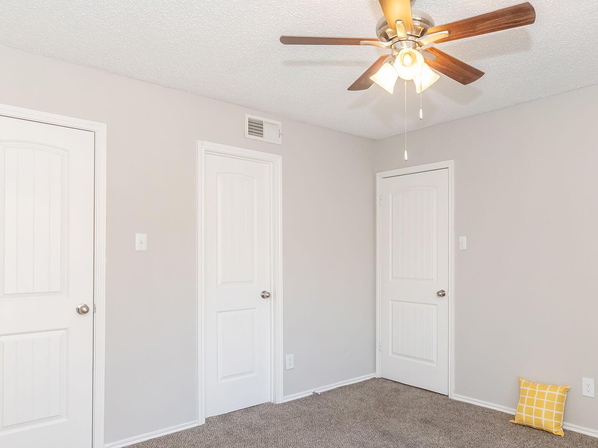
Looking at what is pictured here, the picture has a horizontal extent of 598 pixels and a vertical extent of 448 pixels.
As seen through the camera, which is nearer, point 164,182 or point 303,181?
point 164,182

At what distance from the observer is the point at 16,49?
2977mm

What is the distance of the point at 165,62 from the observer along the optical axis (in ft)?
10.0

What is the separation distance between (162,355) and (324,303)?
1.47 metres

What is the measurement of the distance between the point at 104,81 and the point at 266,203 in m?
1.41

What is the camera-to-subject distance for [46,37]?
2805 millimetres

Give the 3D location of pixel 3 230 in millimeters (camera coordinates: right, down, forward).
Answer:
(-1632, 53, 2882)

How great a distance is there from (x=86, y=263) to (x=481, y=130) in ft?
10.1

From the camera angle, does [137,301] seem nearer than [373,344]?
Yes

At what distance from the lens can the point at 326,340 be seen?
4176 mm

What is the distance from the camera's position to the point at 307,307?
4.09 m

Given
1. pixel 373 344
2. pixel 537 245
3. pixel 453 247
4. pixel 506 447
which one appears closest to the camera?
pixel 506 447

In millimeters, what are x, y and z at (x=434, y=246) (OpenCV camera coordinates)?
(1242, 210, 4003)

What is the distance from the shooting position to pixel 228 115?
3.76m

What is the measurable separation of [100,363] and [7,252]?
85cm

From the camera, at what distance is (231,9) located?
2.36 metres

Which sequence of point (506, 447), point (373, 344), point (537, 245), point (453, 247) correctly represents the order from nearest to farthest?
point (506, 447), point (537, 245), point (453, 247), point (373, 344)

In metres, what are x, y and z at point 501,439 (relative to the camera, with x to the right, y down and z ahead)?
(1.37, 1.46, 2.83)

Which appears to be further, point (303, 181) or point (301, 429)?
point (303, 181)

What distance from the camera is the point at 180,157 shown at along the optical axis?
3.53m

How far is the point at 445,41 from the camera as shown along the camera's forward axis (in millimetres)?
1873

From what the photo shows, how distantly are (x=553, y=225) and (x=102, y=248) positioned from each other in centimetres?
312

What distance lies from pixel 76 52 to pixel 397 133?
2.65 m
